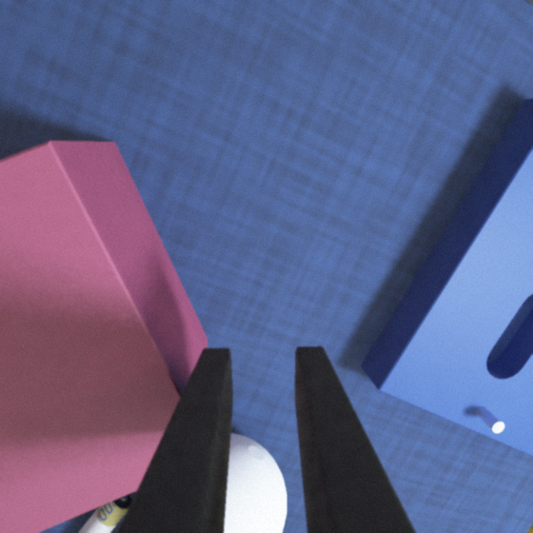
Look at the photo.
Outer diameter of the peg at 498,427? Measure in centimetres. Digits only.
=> 0.5
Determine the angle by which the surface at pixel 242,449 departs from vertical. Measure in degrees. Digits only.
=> 1
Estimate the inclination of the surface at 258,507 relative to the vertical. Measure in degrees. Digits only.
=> 46
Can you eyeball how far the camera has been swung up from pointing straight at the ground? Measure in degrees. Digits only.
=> 19
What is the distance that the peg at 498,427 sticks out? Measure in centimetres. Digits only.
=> 1.0
